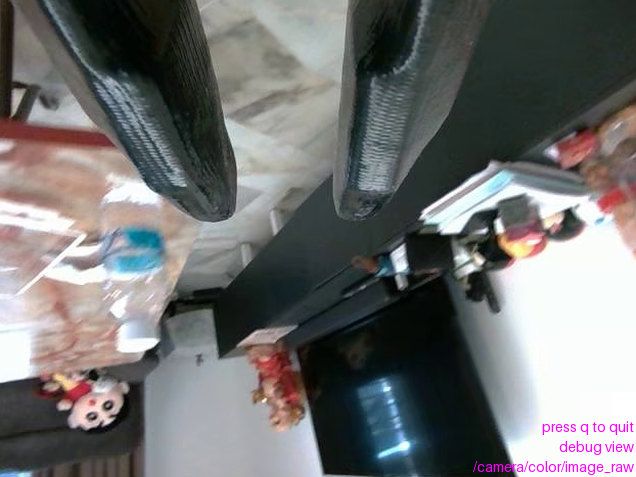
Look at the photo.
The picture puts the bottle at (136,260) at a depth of 32.3 centimeters.
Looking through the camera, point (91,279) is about 47.5 centimeters away.
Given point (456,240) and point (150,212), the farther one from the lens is point (456,240).
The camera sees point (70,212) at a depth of 35.9 centimeters.
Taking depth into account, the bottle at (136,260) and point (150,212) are 4.5 centimeters apart.
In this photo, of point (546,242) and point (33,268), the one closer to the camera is point (33,268).
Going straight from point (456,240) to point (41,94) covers 117.4 centimeters.
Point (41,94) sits 106.7 centimeters from the camera.
